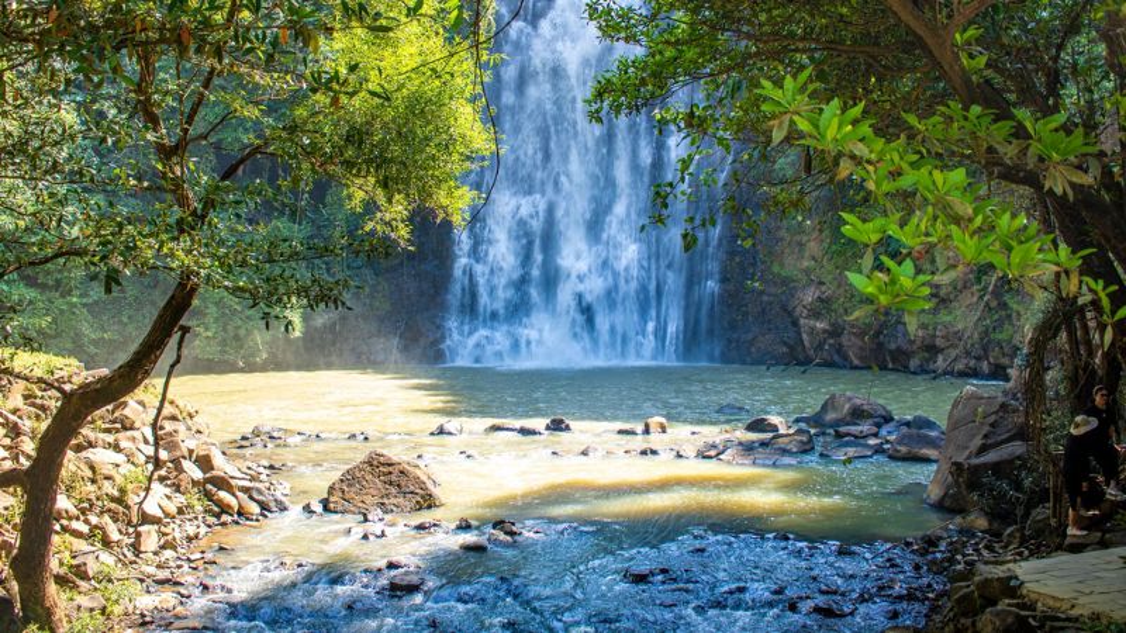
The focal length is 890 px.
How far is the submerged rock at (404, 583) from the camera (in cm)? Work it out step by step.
Edge pixels: (387, 583), (426, 582)
True size ~ 37.6 cm
Size in the image = sqrt((426 - 387)**2 + (583 - 582)**2) = 39 px
Depth = focal length * true size / size in the image = 890 * 37.6 / 39 = 858.1 cm
